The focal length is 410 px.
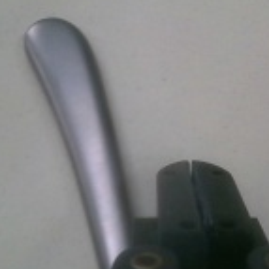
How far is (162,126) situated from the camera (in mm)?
123

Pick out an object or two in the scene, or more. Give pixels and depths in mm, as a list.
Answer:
- metal handle (81, 123): 119 mm

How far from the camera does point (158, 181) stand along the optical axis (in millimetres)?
92

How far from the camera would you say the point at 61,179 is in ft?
0.378

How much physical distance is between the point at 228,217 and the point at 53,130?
6.2 cm

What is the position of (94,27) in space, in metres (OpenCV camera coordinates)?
(-0.012, -0.034, 0.135)

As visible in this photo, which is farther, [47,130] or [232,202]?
[47,130]

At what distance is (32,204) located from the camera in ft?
0.368

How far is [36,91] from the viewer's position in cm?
12.5

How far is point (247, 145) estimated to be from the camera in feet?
0.402

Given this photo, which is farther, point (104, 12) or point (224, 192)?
point (104, 12)

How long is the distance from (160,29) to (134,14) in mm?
10

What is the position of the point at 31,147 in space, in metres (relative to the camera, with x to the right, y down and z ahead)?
(-0.029, 0.004, 0.118)

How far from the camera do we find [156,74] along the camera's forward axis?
130 millimetres

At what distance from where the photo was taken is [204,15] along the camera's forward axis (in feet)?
0.458

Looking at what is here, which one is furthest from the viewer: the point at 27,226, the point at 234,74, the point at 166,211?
the point at 234,74

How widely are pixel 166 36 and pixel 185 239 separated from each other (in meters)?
0.079

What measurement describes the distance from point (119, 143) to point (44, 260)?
0.127 feet
